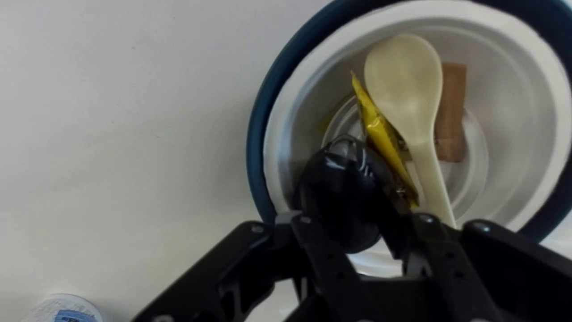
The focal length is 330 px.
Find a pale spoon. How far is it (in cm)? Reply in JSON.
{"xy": [404, 76], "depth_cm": 16.4}
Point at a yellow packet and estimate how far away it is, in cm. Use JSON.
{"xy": [378, 128], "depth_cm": 17.8}
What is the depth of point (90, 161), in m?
0.244
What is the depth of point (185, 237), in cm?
26.8
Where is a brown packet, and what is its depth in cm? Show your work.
Position in the image: (451, 112)
Endpoints: (449, 161), (451, 63)
Apparent span = √((451 − 449)² + (161 − 63)²) = 98 px
Actual span ≈ 5.5 cm
Depth = focal length × actual span ÷ apparent span = 330 × 5.5 ÷ 98 = 18.5 cm
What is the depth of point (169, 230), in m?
0.265
